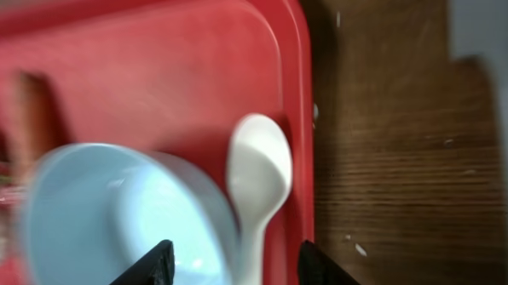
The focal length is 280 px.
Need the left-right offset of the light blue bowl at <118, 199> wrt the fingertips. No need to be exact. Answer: Maybe 6 centimeters to the left.
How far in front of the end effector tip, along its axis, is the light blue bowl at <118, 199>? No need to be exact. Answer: 5 centimeters.
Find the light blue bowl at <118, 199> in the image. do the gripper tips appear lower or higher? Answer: In the image, the gripper tips appear lower than the light blue bowl at <118, 199>.
